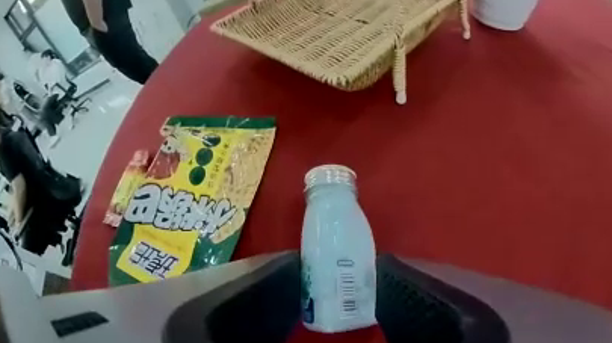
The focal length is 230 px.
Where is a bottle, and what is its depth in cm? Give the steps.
Position in the image: (337, 236)
Opposite edges: (301, 248), (374, 248)
Size in pixels = 374 − 301 = 73 px
Physical size ≈ 3.2 cm
Distance = focal length × physical size / size in pixels = 230 × 3.2 / 73 = 10.1 cm
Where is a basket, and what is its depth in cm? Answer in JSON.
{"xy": [348, 24], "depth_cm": 25.4}
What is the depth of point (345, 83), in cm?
13.7
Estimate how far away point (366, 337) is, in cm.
9.7
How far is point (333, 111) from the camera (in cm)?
19.8
